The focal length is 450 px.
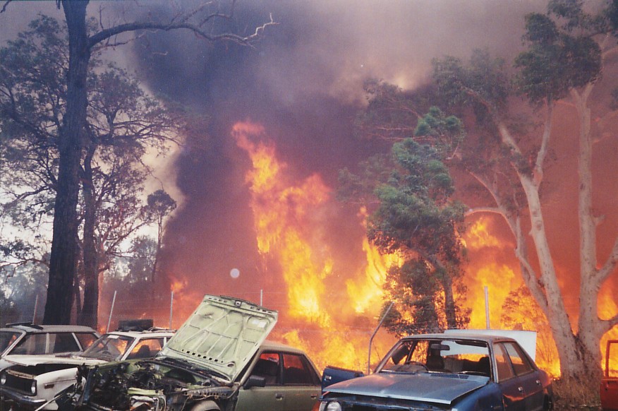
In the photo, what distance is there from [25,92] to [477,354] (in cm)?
2359

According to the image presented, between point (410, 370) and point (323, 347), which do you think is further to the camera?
point (323, 347)

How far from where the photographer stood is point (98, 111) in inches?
949

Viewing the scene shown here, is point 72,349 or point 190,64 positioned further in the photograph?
point 190,64

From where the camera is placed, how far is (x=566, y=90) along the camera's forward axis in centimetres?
1700

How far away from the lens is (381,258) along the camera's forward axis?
24.6 metres

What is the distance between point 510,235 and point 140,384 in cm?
2277

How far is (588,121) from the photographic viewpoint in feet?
55.0

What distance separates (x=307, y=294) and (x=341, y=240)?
173 inches

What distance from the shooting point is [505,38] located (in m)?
22.1

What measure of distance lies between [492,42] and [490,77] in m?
4.20

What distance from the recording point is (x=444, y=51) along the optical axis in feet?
77.7

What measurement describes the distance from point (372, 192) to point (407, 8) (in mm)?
11029

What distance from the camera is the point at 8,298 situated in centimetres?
3388

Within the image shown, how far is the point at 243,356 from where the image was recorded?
5.65 m

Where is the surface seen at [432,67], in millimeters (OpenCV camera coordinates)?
(5927, -6640, 21766)

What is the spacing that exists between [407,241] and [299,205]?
15.5 m

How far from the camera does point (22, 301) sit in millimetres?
39375

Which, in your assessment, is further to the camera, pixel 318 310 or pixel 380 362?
pixel 318 310

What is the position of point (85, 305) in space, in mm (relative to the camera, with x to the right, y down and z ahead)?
(-10834, 4844, 21938)

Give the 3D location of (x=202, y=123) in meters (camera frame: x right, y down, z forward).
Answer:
(-5.75, -4.43, 24.34)

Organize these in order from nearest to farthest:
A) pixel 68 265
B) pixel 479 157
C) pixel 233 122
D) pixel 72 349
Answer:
pixel 72 349
pixel 68 265
pixel 479 157
pixel 233 122

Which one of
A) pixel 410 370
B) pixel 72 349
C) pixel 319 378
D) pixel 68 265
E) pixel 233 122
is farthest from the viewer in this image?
pixel 233 122
